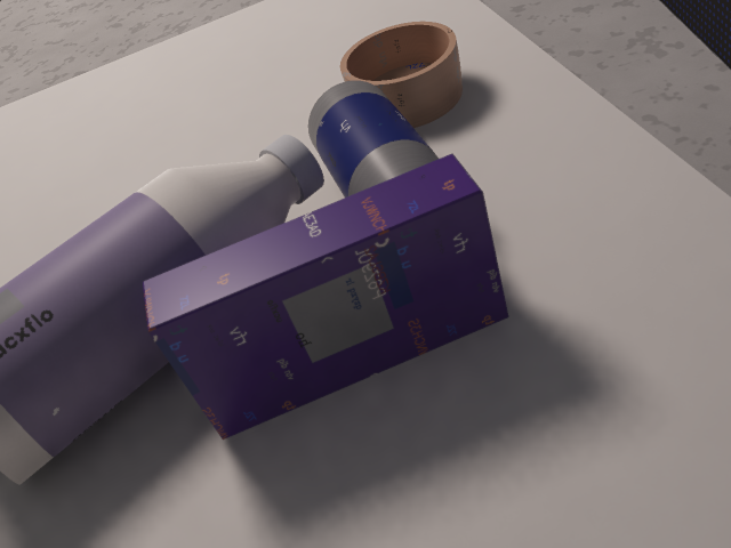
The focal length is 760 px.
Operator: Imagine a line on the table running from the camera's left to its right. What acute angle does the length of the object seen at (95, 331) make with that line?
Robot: roughly 44 deg
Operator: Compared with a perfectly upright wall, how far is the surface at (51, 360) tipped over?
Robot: roughly 32 deg
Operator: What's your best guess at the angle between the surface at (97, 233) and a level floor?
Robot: roughly 1 deg
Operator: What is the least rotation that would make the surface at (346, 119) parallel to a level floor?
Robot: roughly 17 deg
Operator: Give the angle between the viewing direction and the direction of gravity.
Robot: roughly 49 deg
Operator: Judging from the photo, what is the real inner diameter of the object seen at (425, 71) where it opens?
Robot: roughly 5.7 cm
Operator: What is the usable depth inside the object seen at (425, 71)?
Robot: roughly 2.4 cm
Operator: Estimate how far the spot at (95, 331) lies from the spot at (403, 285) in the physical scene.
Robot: roughly 11.5 cm
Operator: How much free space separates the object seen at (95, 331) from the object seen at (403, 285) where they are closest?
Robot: roughly 1.1 cm
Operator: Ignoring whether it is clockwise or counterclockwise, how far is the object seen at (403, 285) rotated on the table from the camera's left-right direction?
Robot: roughly 18 deg
